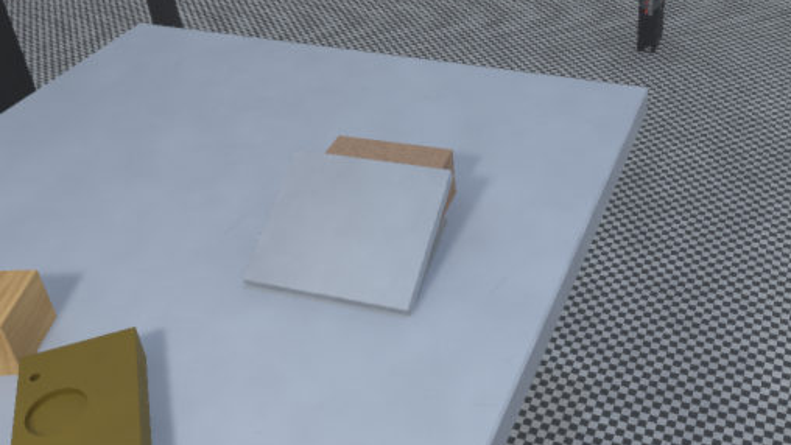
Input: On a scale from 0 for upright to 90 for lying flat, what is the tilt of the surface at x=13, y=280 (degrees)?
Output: 90 deg.
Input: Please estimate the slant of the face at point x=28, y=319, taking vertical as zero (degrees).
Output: 0 deg.
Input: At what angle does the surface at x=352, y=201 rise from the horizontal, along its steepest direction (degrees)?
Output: 24 deg.
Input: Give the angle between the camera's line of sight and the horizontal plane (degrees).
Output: 37 deg.
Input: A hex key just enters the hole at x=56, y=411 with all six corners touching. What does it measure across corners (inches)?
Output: 1.3 inches.
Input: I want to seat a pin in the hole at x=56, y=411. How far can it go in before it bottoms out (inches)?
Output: 0.2 inches.
